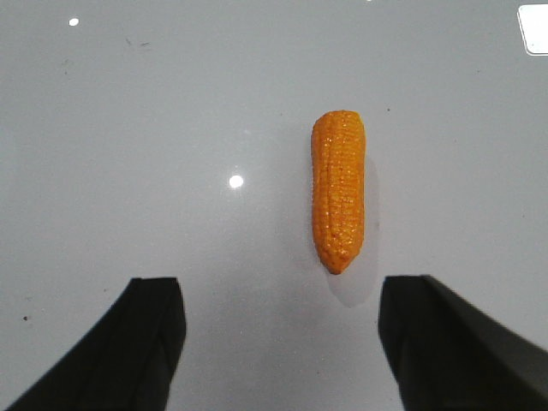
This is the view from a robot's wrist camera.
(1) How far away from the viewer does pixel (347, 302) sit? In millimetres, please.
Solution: 311 mm
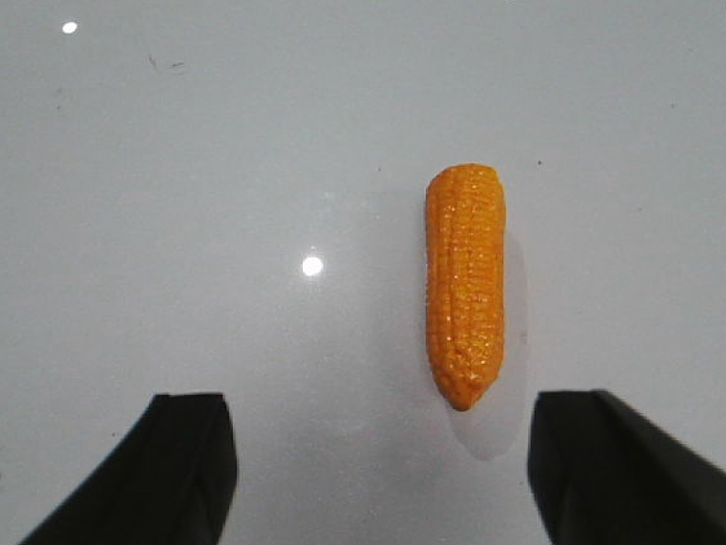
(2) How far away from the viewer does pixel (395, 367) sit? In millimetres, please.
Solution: 340 mm
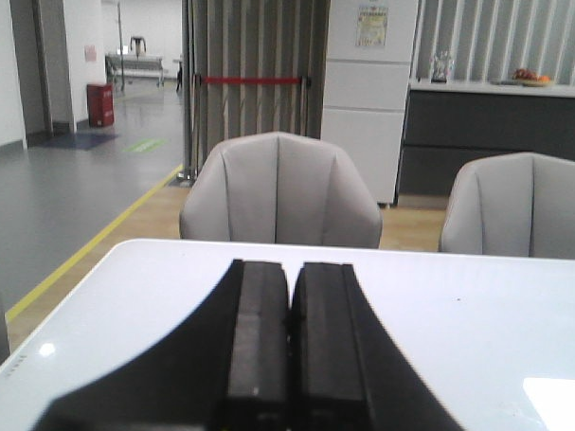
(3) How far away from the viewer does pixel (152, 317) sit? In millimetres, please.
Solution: 692 mm
